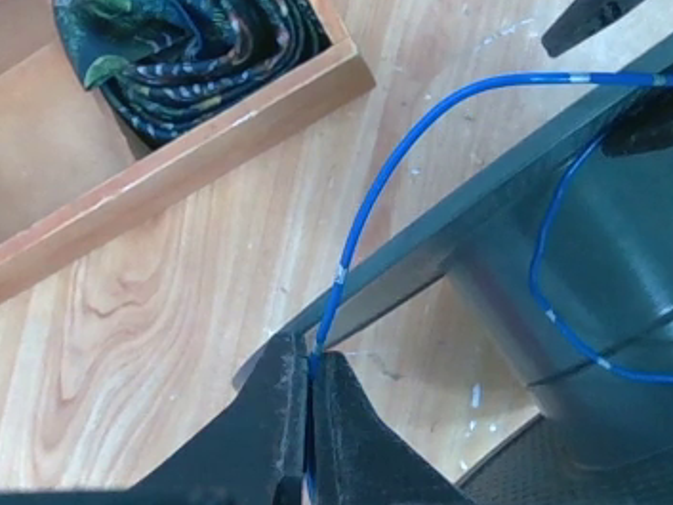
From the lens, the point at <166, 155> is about 11.3 in away.
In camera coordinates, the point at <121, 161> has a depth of 13.3 in.
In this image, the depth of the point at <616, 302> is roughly 7.0 in.
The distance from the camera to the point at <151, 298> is 13.3 in.
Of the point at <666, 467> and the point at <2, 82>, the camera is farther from the point at <2, 82>.
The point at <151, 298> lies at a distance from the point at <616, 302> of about 8.3 in.
